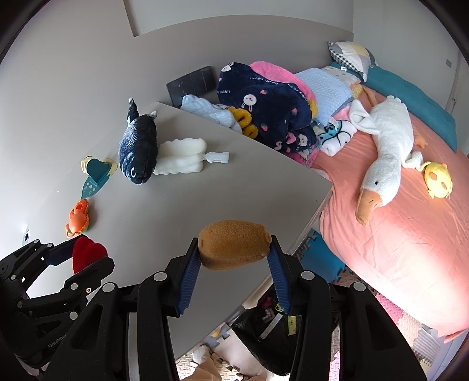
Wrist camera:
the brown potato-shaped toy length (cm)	4.3
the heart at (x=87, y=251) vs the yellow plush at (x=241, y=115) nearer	heart
